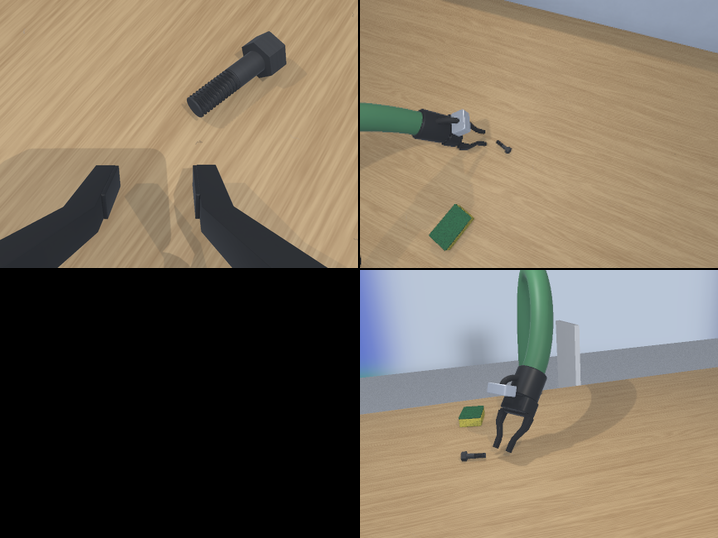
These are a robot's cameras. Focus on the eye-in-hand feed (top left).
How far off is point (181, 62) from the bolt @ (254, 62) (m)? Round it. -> Approximately 0.04 metres.
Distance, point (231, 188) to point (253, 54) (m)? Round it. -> They're about 0.07 metres apart.
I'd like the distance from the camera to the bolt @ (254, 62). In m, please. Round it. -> I'd say 0.13 metres.
